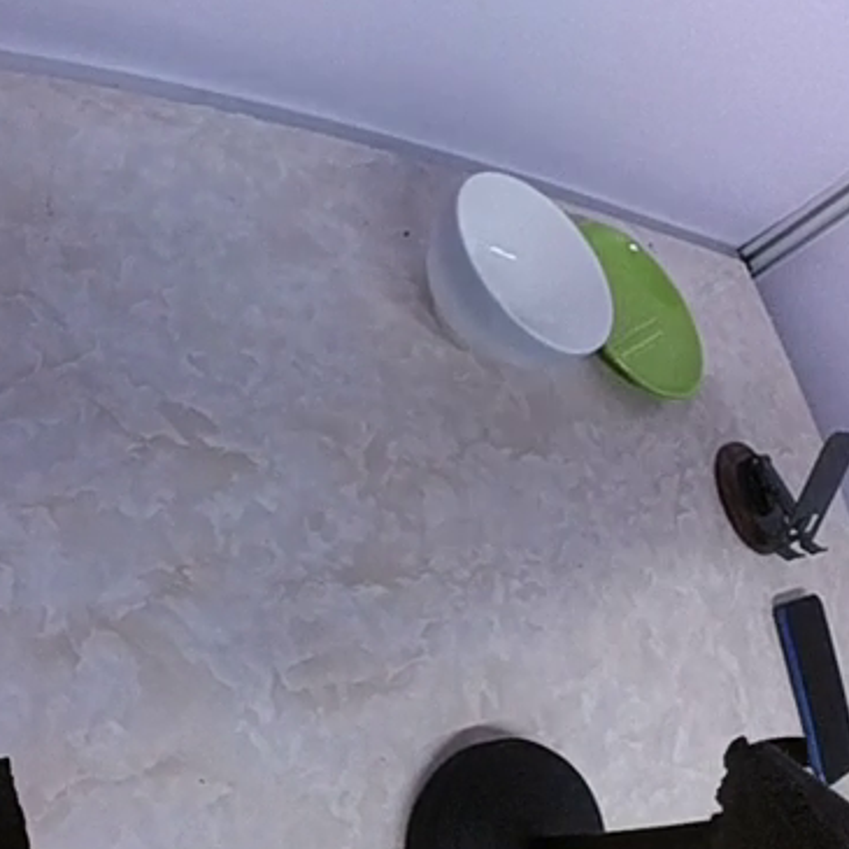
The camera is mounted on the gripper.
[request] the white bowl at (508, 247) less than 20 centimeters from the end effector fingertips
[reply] no
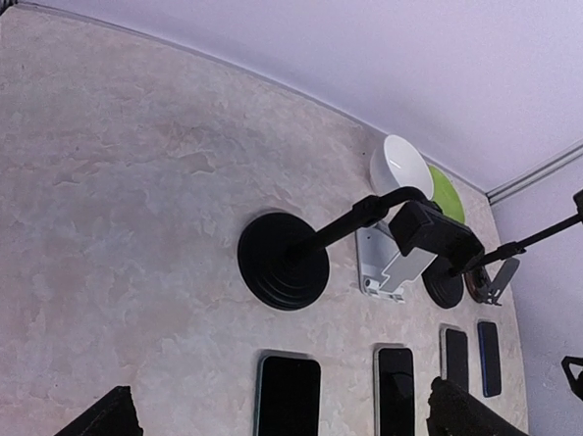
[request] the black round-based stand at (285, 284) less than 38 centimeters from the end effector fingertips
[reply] yes
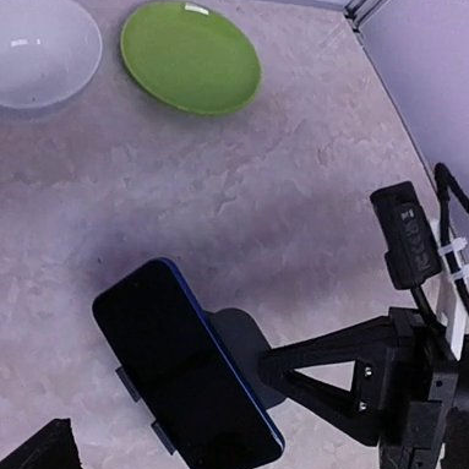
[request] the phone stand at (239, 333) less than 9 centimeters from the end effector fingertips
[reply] no
